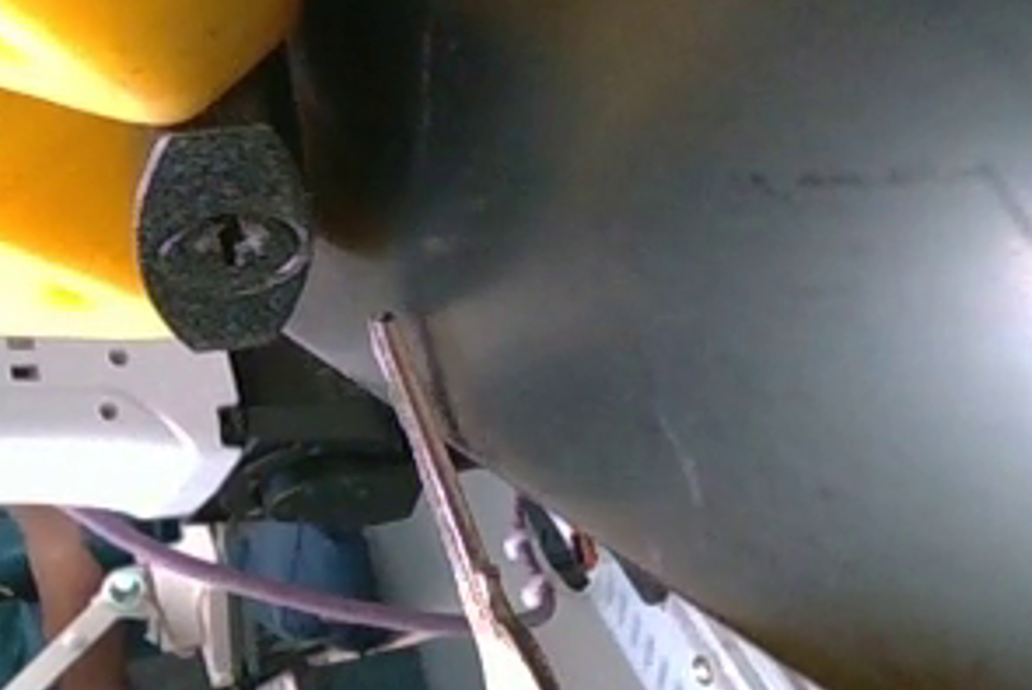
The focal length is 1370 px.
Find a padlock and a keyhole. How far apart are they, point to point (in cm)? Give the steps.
Padlock: at (197, 183), depth ≈ 9.5 cm
Keyhole: at (236, 239), depth ≈ 10.1 cm
Difference across the image ≈ 0.4 cm
Depth difference = 10.1 - 9.5 = 0.6 cm
Distance = sqrt(difference across the image^2 + depth difference^2) = sqrt(0.4^2 + 0.6^2) = 0.7 cm
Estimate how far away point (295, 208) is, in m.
0.100
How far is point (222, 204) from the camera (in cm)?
9.8
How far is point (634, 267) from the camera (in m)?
0.069
